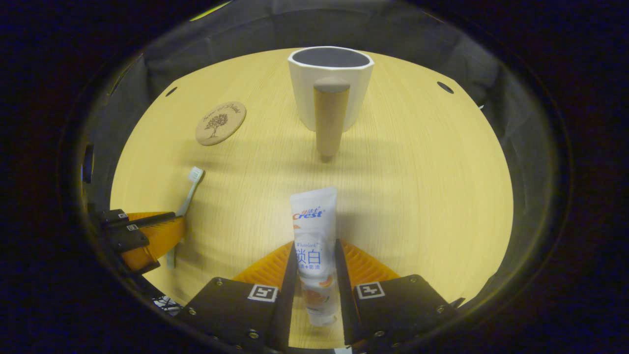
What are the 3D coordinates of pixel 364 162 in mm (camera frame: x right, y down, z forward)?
(56, -23, 171)

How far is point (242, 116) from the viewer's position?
196mm

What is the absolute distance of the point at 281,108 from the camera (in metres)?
0.202

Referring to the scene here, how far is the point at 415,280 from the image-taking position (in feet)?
0.196

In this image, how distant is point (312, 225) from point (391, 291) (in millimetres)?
82

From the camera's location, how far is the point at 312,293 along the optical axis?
105 millimetres

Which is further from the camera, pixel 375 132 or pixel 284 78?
pixel 284 78

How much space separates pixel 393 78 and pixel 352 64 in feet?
0.764

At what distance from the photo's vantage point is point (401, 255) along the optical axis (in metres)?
0.135

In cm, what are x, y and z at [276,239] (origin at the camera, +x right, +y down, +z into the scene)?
(-4.0, 6.7, 14.8)

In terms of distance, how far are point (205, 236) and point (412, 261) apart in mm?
246

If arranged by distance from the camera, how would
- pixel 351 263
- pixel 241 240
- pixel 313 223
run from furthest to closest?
pixel 241 240, pixel 313 223, pixel 351 263

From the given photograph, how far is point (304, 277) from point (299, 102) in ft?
0.630

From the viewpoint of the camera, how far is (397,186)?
0.160 metres

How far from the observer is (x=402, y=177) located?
163 millimetres

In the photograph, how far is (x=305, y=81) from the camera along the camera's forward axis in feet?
0.359

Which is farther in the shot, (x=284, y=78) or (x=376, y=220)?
(x=284, y=78)

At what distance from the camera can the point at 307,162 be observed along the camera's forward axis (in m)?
0.173

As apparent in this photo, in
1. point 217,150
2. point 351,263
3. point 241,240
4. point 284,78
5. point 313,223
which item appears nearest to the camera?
point 351,263

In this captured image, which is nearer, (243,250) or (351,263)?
(351,263)

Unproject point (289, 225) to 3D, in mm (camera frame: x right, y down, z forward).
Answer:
(-26, 51, 153)

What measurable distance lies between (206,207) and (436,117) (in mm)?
385

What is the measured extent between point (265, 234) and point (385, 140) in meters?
0.187
